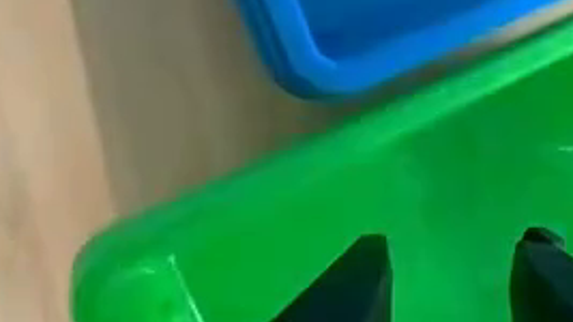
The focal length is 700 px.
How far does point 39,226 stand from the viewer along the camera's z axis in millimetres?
305

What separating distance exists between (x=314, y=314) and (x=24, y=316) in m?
0.256

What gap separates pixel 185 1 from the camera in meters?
0.319

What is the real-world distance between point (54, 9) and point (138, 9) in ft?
0.109

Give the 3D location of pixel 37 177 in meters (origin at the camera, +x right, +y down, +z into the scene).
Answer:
(-0.101, 0.006, 0.305)

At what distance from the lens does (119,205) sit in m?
0.313

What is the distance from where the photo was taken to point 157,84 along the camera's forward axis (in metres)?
0.317

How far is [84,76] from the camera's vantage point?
30.9 centimetres

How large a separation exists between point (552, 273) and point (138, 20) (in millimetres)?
260

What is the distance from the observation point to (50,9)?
1.001 ft

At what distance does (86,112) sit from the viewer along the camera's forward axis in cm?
30.9

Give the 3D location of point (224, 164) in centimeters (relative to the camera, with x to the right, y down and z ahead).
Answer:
(-2.7, 0.1, 32.5)

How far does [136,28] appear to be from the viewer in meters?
0.314
